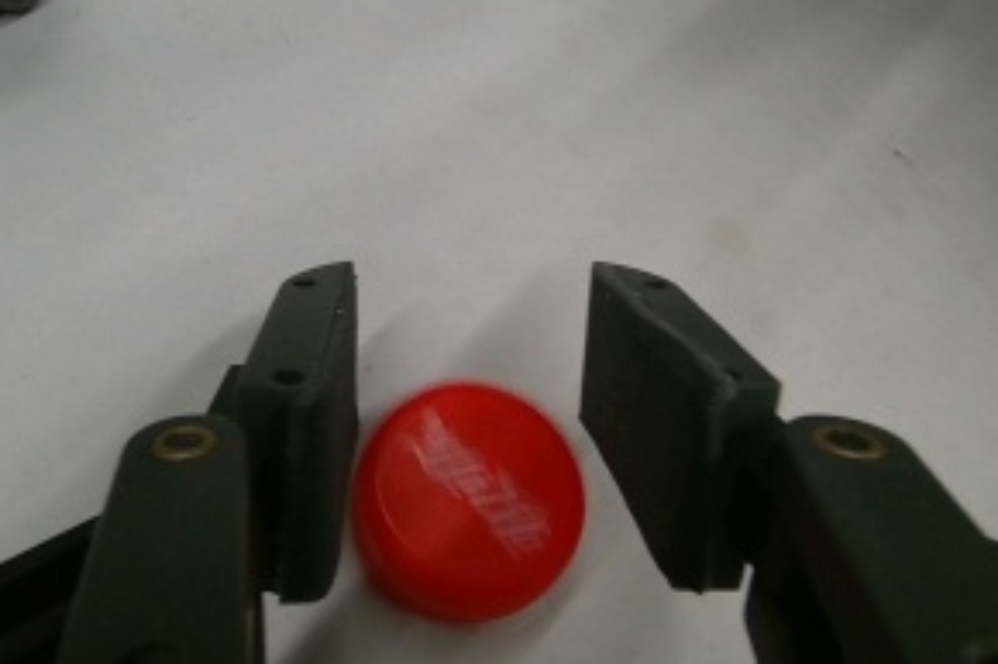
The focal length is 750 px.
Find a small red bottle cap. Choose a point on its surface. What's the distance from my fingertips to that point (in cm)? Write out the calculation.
Where the fingertips would meet: at (487, 362), depth ≈ 11.2 cm
Small red bottle cap: at (469, 504), depth ≈ 8.2 cm
Forward = object depth - fingertip depth = 8.2 - 11.2 = -3.0 cm
Right of the fingertips ≈ -0.5 cm
Down from the fingertips ≈ 1.4 cm
Straight-line distance = sqrt(forward^2 + right^2 + down^2) = sqrt((-3.0)^2 + (-0.5)^2 + 1.4^2) = 3.3 cm
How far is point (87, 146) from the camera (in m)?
0.121
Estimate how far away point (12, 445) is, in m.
0.100
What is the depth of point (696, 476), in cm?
7.4
